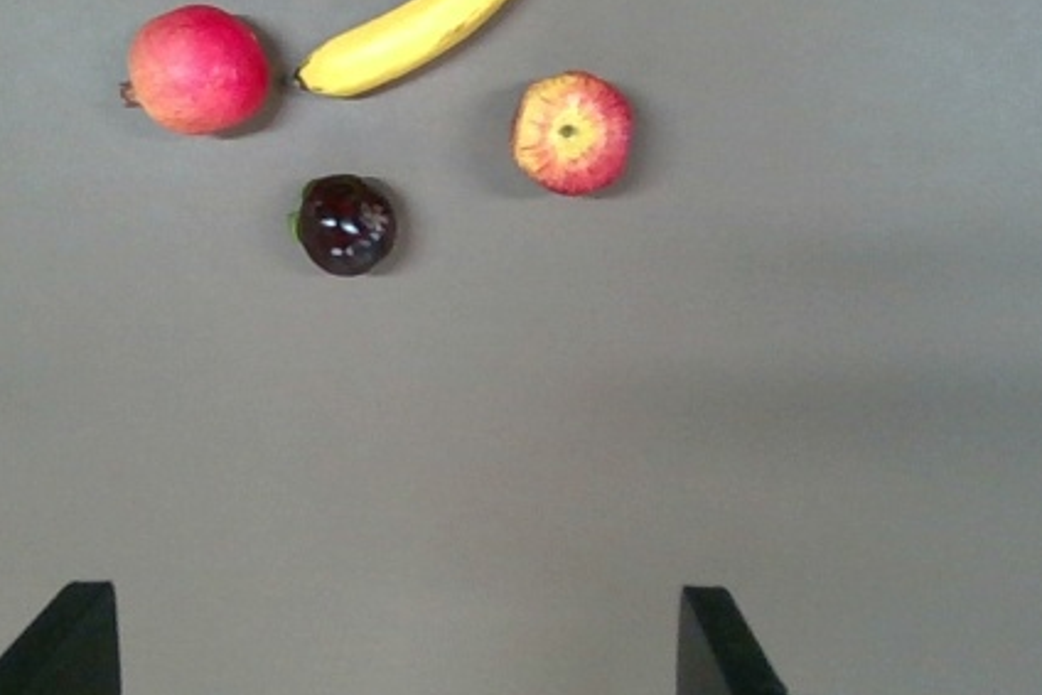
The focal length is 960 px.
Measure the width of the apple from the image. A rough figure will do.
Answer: about 3 in
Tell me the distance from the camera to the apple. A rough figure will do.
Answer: about 21 in
